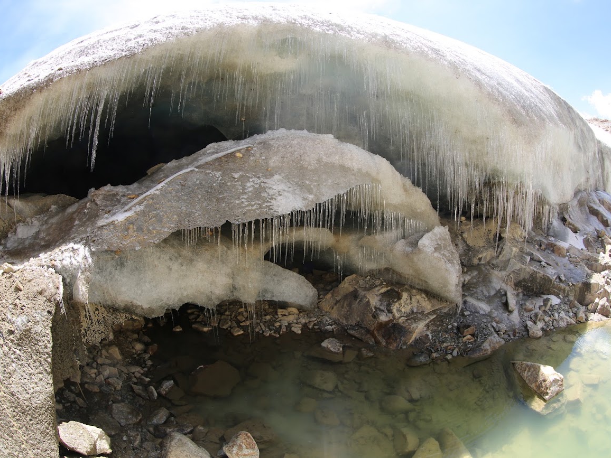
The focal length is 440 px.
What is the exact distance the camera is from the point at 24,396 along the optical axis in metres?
2.98

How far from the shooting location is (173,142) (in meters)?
5.36

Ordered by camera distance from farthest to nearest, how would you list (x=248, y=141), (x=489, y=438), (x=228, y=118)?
(x=228, y=118)
(x=248, y=141)
(x=489, y=438)

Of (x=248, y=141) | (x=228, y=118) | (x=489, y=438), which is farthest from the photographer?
(x=228, y=118)

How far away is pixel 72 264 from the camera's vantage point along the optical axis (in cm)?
342

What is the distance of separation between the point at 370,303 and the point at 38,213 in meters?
3.48

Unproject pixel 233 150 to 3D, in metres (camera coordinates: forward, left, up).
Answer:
(4.02, 0.65, 0.71)

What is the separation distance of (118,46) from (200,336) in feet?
9.48

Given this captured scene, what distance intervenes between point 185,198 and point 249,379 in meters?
1.76

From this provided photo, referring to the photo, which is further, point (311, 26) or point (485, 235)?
point (485, 235)

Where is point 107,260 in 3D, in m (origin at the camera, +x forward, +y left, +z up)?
(4.03, 1.79, -0.29)

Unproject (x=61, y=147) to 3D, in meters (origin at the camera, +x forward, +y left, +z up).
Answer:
(4.64, 2.53, 0.85)

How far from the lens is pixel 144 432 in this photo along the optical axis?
3.38 meters

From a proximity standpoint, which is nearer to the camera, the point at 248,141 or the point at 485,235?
the point at 248,141

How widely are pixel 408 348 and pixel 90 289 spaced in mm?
3144

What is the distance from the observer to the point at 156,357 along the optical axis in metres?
4.32

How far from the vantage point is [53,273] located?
3.33 m

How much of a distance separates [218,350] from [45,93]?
2792mm

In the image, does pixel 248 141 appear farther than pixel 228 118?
No

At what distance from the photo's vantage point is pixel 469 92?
4.27m

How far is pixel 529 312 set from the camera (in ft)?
17.2

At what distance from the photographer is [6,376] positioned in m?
3.01

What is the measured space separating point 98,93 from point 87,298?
175cm
